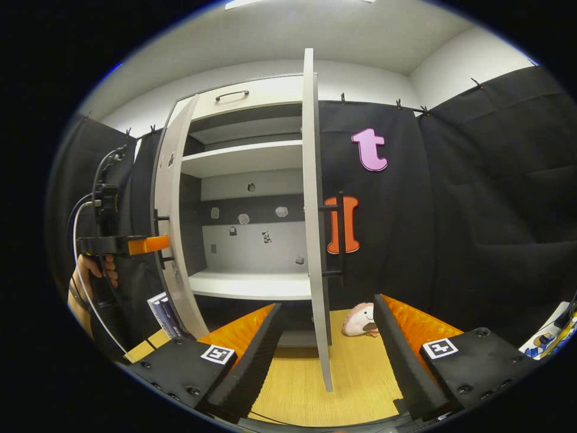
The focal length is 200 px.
### Checking: how far is the spot at pixel (x=442, y=254) from my camera right now?
37.4 centimeters

### Would the spot at pixel (x=472, y=313) be more than 10 centimeters from the camera in this shot? Return a boolean.
true

### depth of the spot at pixel (x=262, y=214)
41.2 centimeters

### how far away is the spot at pixel (x=287, y=225) from the camera in this shot
40.7 centimeters

